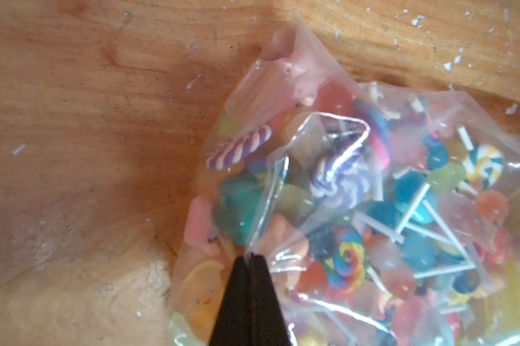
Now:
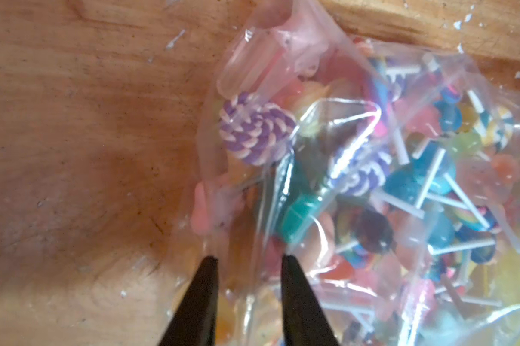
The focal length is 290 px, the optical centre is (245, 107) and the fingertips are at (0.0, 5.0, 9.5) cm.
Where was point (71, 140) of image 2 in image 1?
[99, 170]
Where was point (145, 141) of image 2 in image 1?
[163, 171]
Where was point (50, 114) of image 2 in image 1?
[83, 147]
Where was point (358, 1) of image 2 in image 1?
[355, 46]
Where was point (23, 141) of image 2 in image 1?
[59, 170]
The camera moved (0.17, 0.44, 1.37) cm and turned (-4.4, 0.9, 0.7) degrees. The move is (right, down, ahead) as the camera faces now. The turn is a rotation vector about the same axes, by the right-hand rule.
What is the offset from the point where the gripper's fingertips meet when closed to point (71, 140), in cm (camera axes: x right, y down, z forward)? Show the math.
In image 1: (99, 170)
Lens distortion: small
Corrected for the turn = (99, 170) rotated by (4.4, -0.9, -0.7) degrees = (96, 149)
Disparity in x = 96 - 71 = 25 px
Pixels from centre = 96 - 245 = -149 px
Depth = (focal length * move right - pixels from centre * move ahead) / disparity = (290 * 0.17 - (-149) * 1.37) / 25 = (49.3 - (-204.13)) / 25 = 253.43 / 25 = 10.1 cm
Right of the camera = (x - centre x) * depth / focal length = (71 - 245) * 10.1 / 290 = -6.1 cm
Down from the camera = (y - centre y) * depth / focal length = (140 - 107) * 10.1 / 290 = 1.1 cm
Offset = (right, down, depth) - fingertips = (-6.1, 1.1, 10.1) - (0.0, 5.0, 9.5) = (-6.1, -3.9, 0.6) cm
Would closing now pinch that exact spot? no
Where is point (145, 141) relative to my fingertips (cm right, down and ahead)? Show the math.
In image 1: (163, 171)
Lens distortion: small
Corrected for the turn = (163, 171) rotated by (4.4, -0.9, -0.7) degrees = (160, 149)
Disparity in x = 160 - 145 = 15 px
Pixels from centre = 160 - 245 = -85 px
Depth = (focal length * move right - pixels from centre * move ahead) / disparity = (290 * 0.17 - (-85) * 1.37) / 15 = (49.3 - (-116.45)) / 15 = 165.75 / 15 = 11.1 cm
Right of the camera = (x - centre x) * depth / focal length = (145 - 245) * 11.1 / 290 = -3.8 cm
Down from the camera = (y - centre y) * depth / focal length = (141 - 107) * 11.1 / 290 = 1.3 cm
Offset = (right, down, depth) - fingertips = (-3.8, 1.3, 11.1) - (0.0, 5.0, 9.5) = (-3.8, -3.7, 1.6) cm
Would closing now pinch that exact spot? no
